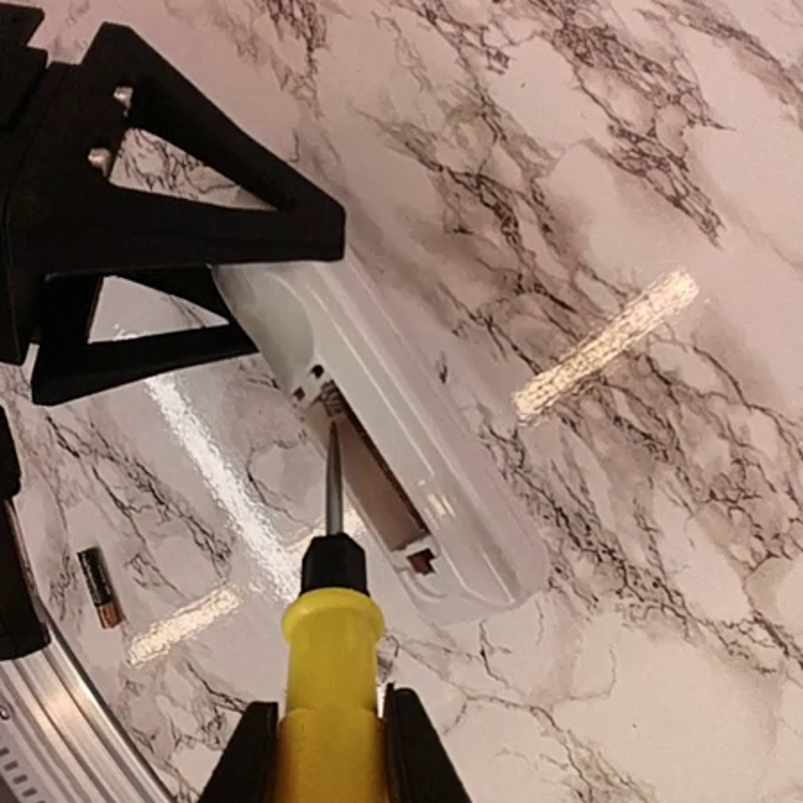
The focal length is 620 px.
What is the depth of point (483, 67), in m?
0.245
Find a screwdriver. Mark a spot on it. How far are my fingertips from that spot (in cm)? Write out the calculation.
Where the fingertips would meet: pixel (327, 718), depth ≈ 9.4 cm
Screwdriver: pixel (329, 759), depth ≈ 7.7 cm
Forward = object depth - fingertip depth = 7.7 - 9.4 = -1.7 cm
Right of the fingertips ≈ 0.0 cm
Down from the fingertips ≈ -0.3 cm
Distance = √(forward² + right² + down²) = √((-1.7)² + 0.0² + (-0.3)²) = 1.7 cm
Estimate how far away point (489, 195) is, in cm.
24.7
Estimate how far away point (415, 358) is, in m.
0.147
